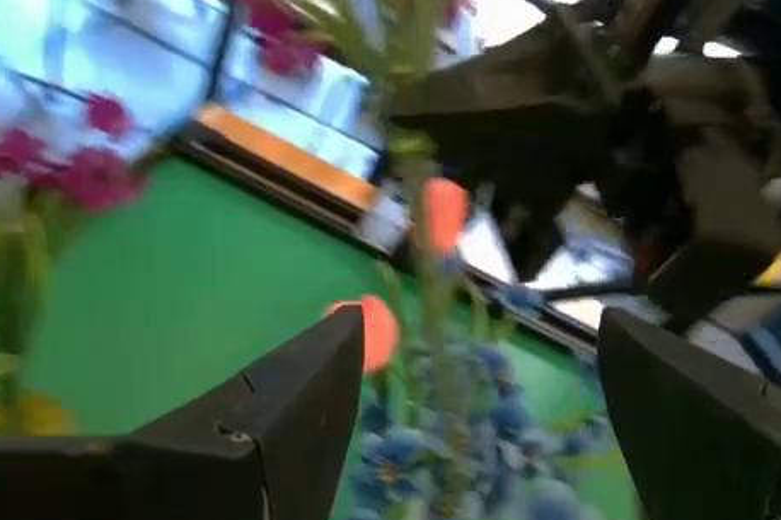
**sideways + vertical offset from gripper axis to the yellow vase located at [46, 420]**
To center the yellow vase located at [46, 420] on the tool axis, the gripper moves 10.0 in to the left and 7.2 in down.

**Along the line the hand is pointing, how far ahead of the fingertips does the yellow vase located at [46, 420] lie?**
Along the tool axis, the yellow vase located at [46, 420] sits beyond the tool tip by 7.7 in.

